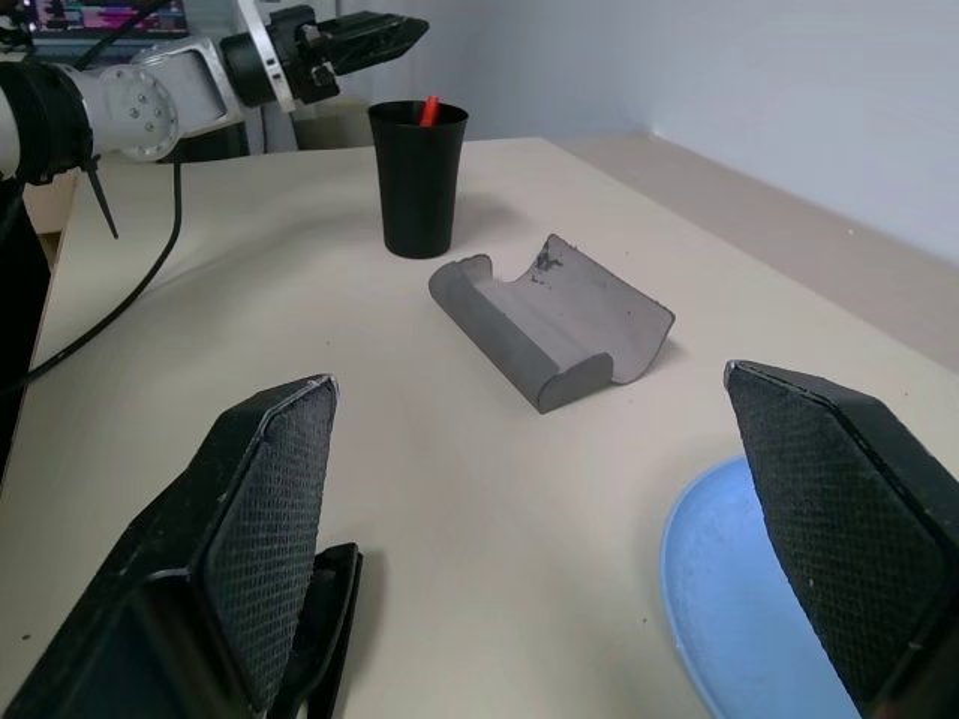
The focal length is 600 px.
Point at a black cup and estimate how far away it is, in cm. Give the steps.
Position in the image: (405, 201)
Opposite edges: (404, 256), (419, 102)
Span in the image = √((419 − 404)² + (256 − 102)²) = 155 px
Actual span ≈ 13.6 cm
Distance from the camera = focal length × actual span / span in the image = 600 × 13.6 / 155 = 52.6 cm
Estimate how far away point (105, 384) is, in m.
0.36
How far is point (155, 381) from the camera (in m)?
0.36
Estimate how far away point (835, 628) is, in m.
0.07
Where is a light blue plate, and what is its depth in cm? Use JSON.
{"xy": [746, 665], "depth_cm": 23.1}
